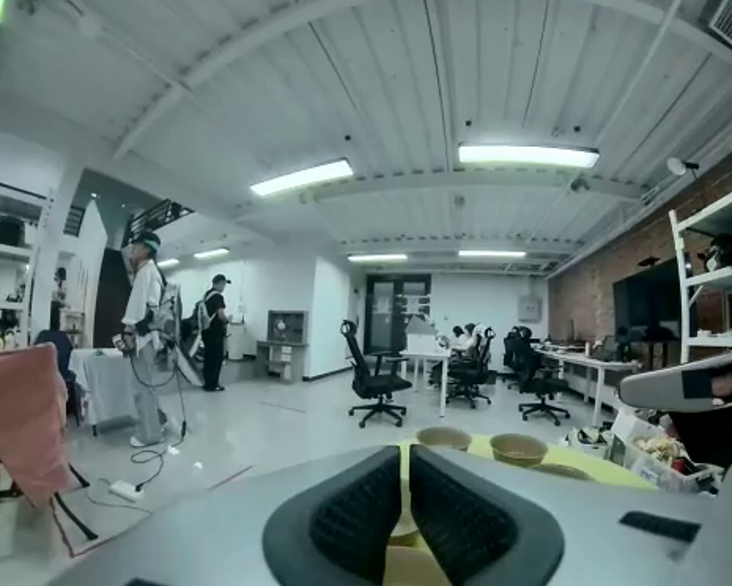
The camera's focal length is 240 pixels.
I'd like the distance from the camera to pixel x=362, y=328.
Roughly 5.45 m from the viewpoint.

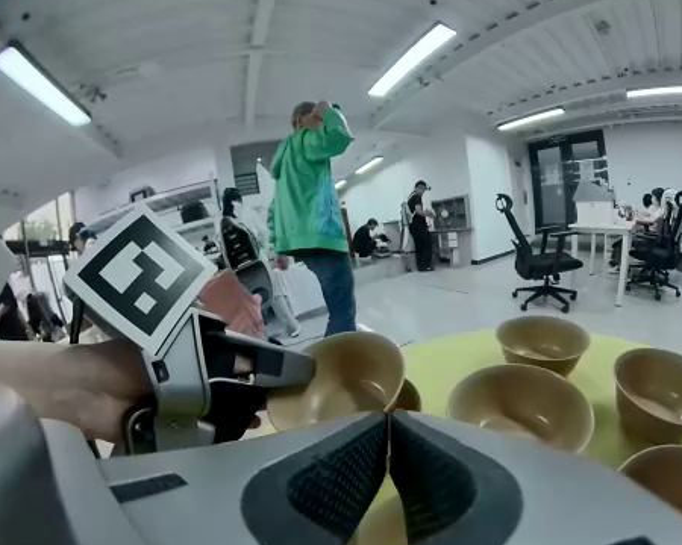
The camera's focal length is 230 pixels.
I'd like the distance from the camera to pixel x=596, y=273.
Roughly 1.99 m from the viewpoint.

